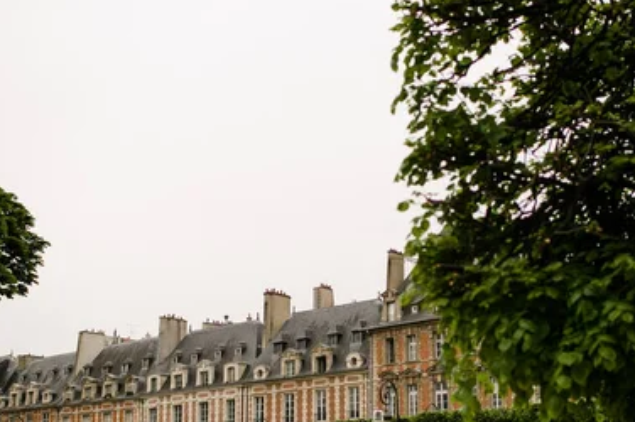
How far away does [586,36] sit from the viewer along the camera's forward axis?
835 cm

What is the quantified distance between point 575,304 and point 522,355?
1.74 ft

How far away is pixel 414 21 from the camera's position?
28.3ft

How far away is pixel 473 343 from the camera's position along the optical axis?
7.09 metres

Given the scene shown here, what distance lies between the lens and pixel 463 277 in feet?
23.5

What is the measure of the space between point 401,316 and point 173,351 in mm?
25283

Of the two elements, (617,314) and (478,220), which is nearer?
(617,314)

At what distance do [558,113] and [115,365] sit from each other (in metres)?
75.5

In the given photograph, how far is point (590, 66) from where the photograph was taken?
8389mm

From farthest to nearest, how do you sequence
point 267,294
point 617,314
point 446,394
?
point 267,294 > point 446,394 > point 617,314

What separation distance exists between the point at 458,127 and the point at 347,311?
5796cm

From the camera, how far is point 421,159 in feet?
26.2

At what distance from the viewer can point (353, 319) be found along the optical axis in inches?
2514

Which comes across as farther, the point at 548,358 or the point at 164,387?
the point at 164,387

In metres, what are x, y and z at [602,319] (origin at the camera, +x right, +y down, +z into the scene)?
(1.93, 0.74, 5.95)

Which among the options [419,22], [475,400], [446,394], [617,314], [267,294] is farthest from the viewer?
[267,294]

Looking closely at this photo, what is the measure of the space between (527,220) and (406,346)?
50.1m

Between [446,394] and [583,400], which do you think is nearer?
[583,400]

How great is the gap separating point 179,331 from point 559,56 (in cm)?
7047

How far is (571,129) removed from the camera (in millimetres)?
8075

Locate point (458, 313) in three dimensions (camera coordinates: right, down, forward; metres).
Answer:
(1.12, 0.82, 7.04)

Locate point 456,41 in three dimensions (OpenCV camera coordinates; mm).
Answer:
(1317, -1602, 8421)

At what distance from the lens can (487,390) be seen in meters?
6.86
